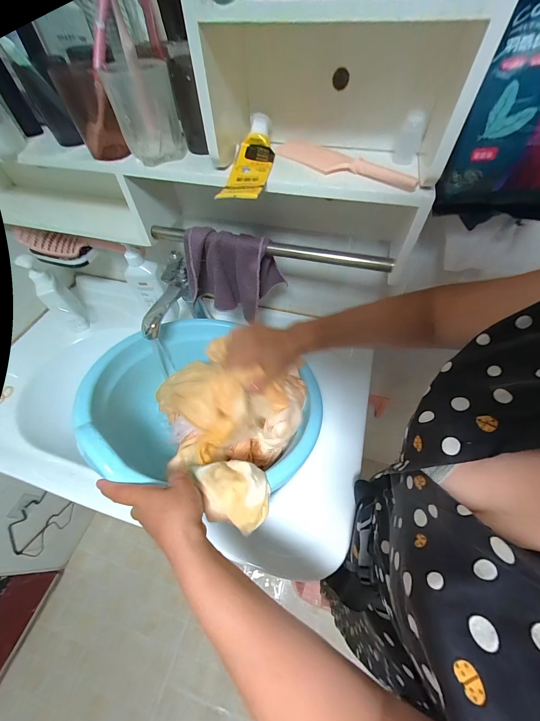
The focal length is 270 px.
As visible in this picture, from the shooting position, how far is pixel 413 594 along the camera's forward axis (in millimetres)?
160

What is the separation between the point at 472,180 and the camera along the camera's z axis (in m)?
0.27

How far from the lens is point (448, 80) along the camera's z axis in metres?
0.28

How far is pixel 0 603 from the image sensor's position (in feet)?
2.91

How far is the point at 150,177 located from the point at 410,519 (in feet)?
1.52

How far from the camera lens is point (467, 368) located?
22.1cm

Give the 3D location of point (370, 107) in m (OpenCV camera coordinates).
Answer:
(0.106, -0.265, 0.283)

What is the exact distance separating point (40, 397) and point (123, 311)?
264 millimetres

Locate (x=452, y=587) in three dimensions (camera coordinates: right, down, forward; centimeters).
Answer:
(10.1, 12.6, 14.9)

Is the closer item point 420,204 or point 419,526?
point 419,526

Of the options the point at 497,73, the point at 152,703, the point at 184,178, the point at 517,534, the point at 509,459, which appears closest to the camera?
the point at 517,534

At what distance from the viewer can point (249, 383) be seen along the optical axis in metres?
0.40

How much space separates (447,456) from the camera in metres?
0.19

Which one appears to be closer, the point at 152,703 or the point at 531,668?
the point at 531,668

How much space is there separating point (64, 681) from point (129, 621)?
212mm

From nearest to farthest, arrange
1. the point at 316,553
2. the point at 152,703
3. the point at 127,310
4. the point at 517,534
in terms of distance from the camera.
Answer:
the point at 517,534 → the point at 316,553 → the point at 127,310 → the point at 152,703

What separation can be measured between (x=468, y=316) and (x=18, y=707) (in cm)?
154.6

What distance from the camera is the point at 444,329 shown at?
1.138 feet

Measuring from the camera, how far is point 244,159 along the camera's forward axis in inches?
13.03

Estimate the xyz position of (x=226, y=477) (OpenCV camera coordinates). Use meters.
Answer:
(-0.055, 0.150, 0.345)

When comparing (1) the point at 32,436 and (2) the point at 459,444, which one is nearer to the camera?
(2) the point at 459,444

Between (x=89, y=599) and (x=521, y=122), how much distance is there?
1.52 meters

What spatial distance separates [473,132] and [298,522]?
20.65 inches
